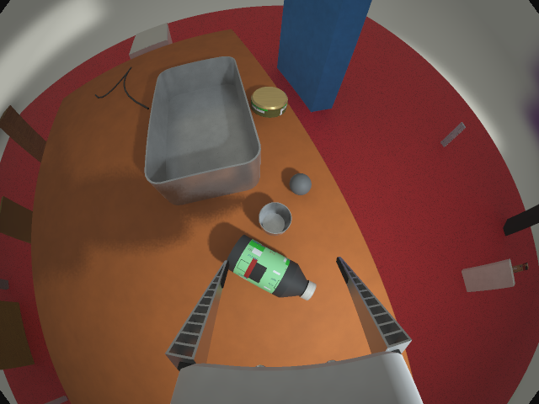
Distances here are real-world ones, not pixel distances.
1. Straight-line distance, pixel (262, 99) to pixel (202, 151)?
Roughly 17.5cm
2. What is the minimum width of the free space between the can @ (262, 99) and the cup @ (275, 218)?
Roughly 22.1cm
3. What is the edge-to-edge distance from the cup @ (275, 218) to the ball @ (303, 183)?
Roughly 4.1cm
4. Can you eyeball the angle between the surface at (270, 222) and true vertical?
Roughly 90°
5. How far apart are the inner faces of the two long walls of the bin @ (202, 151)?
Roughly 18.4cm
